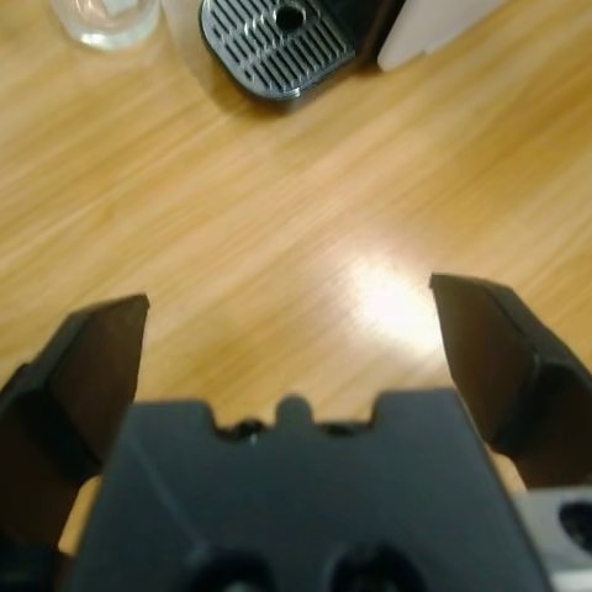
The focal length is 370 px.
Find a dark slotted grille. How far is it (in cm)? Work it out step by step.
Position in the image: (278, 62)
Endpoints: (215, 48), (352, 48)
Size in the image = 352 - 215 = 137 px
Physical size ≈ 8.4 cm
Distance from the camera = focal length · physical size / size in the image = 370 · 8.4 / 137 = 22.7 cm
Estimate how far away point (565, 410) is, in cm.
7.2
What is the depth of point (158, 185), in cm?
23.2
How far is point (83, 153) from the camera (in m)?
0.227
